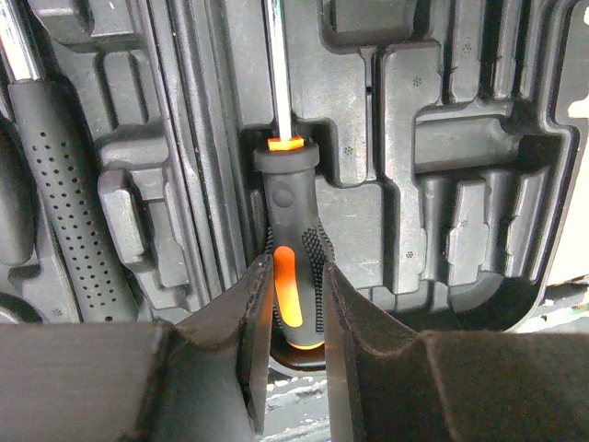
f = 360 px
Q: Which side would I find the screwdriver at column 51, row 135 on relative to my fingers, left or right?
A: left
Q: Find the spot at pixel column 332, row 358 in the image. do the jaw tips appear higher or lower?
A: higher
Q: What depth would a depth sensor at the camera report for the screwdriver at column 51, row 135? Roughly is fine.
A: 128 mm
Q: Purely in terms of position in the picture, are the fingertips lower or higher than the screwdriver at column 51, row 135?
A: lower
